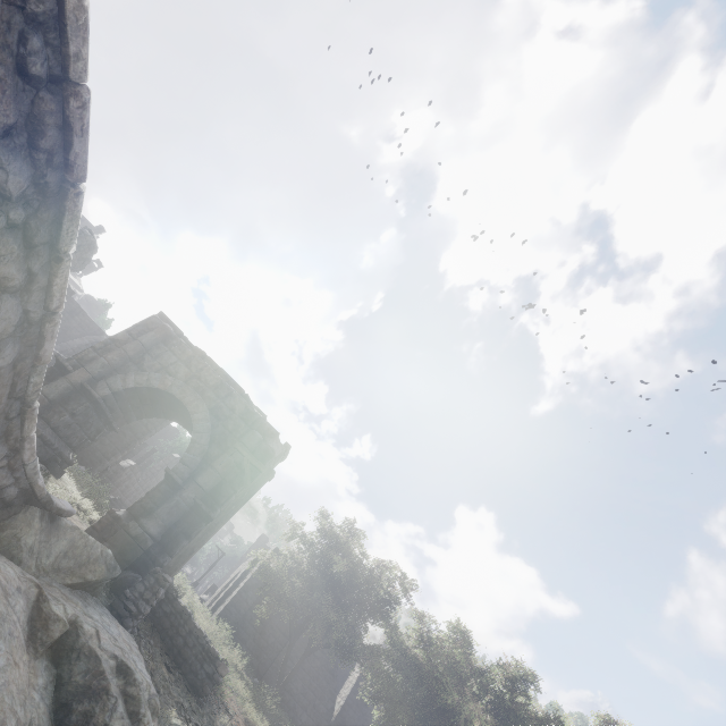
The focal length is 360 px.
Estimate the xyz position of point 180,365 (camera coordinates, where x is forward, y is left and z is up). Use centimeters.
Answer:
(1391, 697, -11)

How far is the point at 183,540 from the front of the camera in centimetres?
1105

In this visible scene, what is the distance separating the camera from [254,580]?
24953 millimetres

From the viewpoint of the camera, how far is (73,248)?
325 centimetres

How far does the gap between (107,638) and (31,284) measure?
19.4 ft

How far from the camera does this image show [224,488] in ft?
39.9

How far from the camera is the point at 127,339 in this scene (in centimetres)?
1377

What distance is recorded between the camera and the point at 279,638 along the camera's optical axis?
2428 centimetres

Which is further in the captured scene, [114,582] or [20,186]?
[114,582]

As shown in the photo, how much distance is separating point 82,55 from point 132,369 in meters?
13.0

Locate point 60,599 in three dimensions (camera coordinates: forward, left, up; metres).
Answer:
(5.52, 4.59, -3.59)

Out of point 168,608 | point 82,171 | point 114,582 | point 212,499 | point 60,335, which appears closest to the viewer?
point 82,171

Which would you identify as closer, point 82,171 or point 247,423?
point 82,171

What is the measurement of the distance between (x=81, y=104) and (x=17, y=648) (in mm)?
5893

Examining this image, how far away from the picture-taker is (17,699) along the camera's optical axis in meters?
4.11

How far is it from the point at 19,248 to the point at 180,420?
13.2m

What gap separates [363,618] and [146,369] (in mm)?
16702

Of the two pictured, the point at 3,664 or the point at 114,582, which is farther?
the point at 114,582

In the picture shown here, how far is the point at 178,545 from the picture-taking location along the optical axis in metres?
11.0

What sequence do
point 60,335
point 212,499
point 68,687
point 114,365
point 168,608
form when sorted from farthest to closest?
point 60,335 → point 114,365 → point 212,499 → point 168,608 → point 68,687

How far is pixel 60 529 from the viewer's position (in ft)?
20.2

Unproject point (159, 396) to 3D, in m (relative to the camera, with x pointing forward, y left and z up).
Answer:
(13.59, 7.62, -1.25)

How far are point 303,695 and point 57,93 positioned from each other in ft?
103
